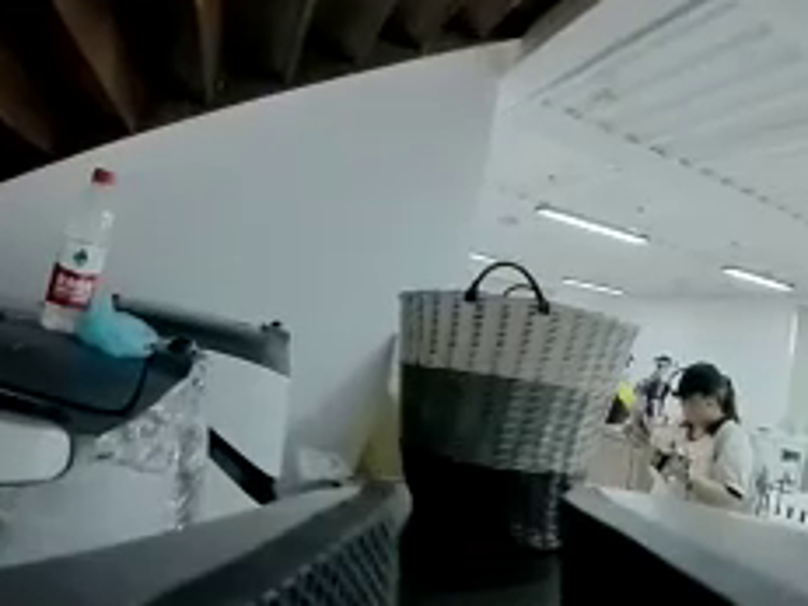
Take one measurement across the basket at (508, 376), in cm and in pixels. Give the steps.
True span ~ 35.5 cm
Edges: (404, 374), (590, 445)
Span in pixels = sqrt((590 - 404)**2 + (445 - 374)**2) = 199 px
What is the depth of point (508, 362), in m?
0.86
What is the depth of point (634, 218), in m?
4.75
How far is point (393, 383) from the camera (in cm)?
191.9
